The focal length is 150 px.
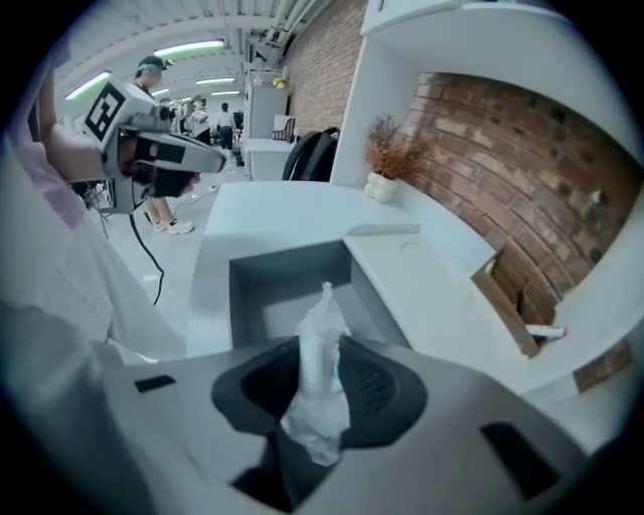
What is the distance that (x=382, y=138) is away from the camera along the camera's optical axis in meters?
0.352

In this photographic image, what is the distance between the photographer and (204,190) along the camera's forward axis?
1.787 metres

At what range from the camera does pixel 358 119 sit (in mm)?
364

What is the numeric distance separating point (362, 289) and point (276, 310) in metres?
0.102

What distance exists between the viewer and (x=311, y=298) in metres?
0.179

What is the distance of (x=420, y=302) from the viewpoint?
0.117m

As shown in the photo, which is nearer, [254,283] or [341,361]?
[341,361]

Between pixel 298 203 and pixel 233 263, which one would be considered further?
pixel 298 203

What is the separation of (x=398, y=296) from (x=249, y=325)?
0.491ft

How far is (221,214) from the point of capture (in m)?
0.271

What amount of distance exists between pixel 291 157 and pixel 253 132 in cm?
158.4

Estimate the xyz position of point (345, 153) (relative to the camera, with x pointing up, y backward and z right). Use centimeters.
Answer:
(35.0, -43.9, 7.2)

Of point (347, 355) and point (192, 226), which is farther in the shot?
point (192, 226)

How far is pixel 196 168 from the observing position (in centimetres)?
12.4

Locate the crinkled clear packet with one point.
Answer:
(323, 342)

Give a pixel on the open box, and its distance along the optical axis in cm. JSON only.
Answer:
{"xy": [293, 265], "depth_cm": 17.2}

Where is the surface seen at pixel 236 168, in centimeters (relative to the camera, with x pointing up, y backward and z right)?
(182.1, -253.1, -173.7)

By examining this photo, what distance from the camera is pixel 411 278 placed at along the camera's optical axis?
13.7 centimetres

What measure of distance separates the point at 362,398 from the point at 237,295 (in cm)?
13.7
